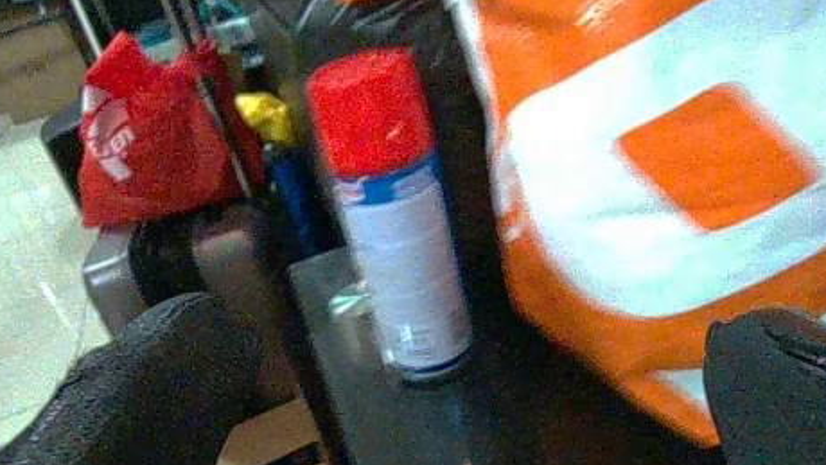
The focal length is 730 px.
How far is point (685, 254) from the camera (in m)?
0.339
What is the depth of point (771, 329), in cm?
8.3
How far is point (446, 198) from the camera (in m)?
0.467
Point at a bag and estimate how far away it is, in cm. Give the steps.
Location: (157, 158)
Opposite edges: (81, 129), (248, 129)
Span in pixels = 248 - 81 = 167 px
Physical span ~ 22.0 cm
Distance = focal length * physical span / span in pixels = 730 * 22.0 / 167 = 96.2 cm
